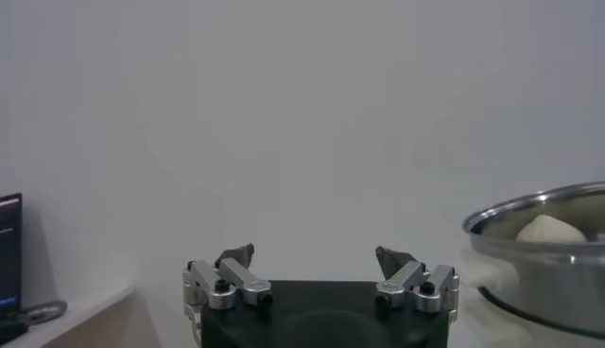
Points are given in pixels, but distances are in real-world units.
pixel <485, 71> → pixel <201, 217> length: 26.0 inches
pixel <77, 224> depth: 26.1 inches
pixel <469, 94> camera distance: 25.1 inches
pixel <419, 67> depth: 25.1 inches
